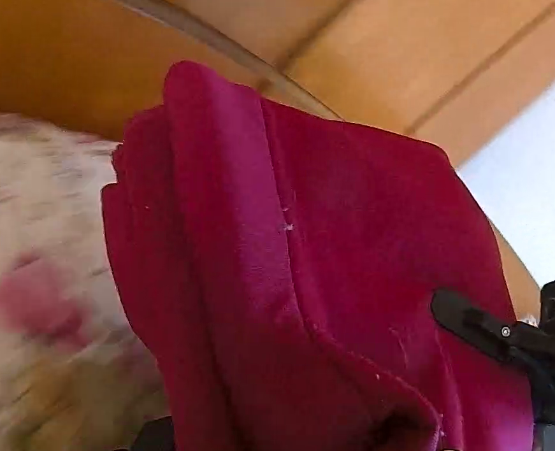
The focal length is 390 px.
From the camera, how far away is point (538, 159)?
951 mm

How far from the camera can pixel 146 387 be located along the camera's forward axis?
0.649 ft

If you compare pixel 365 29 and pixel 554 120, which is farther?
pixel 554 120

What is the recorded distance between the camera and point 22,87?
308mm

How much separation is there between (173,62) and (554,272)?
1142mm

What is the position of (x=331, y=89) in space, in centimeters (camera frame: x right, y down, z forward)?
(7.7, -20.4, 55.7)

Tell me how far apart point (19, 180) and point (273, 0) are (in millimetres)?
321

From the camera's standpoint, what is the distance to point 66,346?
178 millimetres

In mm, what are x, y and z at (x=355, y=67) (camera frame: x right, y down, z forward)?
(111, -237, 541)

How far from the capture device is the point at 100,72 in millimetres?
354

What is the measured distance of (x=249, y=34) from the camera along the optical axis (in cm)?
41.7

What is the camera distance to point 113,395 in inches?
7.04

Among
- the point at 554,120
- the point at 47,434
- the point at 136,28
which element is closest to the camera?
the point at 47,434

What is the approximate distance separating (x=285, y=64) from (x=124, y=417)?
17.32 inches

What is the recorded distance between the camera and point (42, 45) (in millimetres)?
292

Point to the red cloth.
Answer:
(305, 271)

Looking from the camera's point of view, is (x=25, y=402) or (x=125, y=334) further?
(x=125, y=334)

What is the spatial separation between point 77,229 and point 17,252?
0.05 m
